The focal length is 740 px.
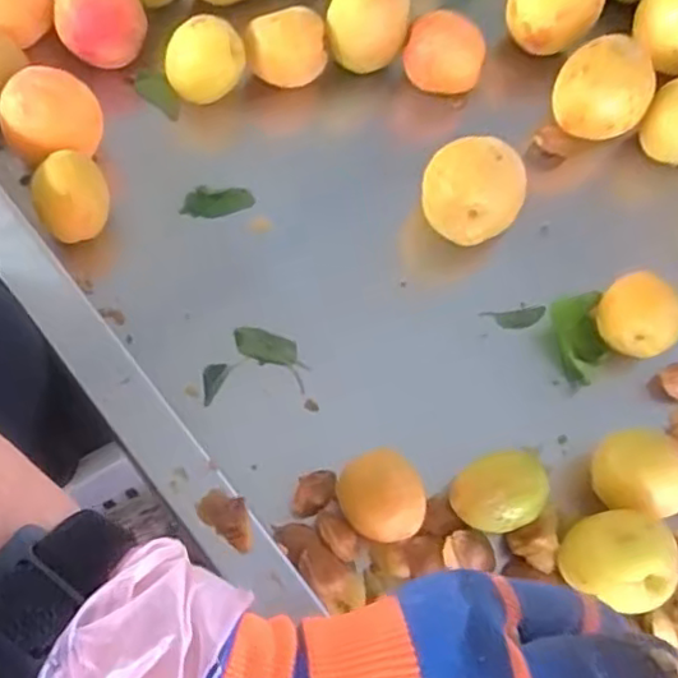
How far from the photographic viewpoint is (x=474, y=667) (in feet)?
0.637

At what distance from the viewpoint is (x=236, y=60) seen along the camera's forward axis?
1.360 feet

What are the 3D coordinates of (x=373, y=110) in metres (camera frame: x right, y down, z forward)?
(0.017, -0.127, 0.463)

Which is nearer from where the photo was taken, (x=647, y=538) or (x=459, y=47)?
(x=647, y=538)

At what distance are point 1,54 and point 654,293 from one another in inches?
13.56

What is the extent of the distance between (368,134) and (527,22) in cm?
9.6

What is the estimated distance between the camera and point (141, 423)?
306 mm

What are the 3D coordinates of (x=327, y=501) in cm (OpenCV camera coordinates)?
(-0.6, 7.7, 34.5)

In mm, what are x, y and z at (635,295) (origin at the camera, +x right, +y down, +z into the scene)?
(136, -16, 376)

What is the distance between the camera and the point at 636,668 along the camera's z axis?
199 millimetres

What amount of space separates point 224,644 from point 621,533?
0.630 feet

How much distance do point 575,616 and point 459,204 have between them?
8.69 inches

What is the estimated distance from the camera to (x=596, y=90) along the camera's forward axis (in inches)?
16.35

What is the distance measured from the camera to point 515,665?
195 mm

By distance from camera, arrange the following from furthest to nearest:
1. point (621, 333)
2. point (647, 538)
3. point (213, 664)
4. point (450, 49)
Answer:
point (450, 49)
point (621, 333)
point (647, 538)
point (213, 664)

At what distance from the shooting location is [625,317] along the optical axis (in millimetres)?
378

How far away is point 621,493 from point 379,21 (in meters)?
0.267

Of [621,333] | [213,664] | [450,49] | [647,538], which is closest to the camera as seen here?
[213,664]

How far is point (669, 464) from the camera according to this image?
33.7 centimetres

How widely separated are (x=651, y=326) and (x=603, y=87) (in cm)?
12.5

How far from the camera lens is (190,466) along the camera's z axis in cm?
30.1

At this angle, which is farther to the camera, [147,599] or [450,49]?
[450,49]
